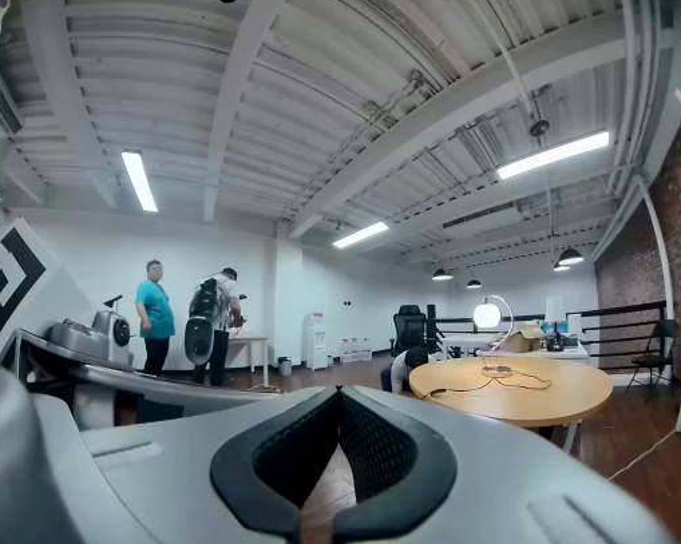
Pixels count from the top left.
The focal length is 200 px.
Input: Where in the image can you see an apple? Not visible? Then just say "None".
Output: None
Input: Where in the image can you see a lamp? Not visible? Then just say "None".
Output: (486,316)
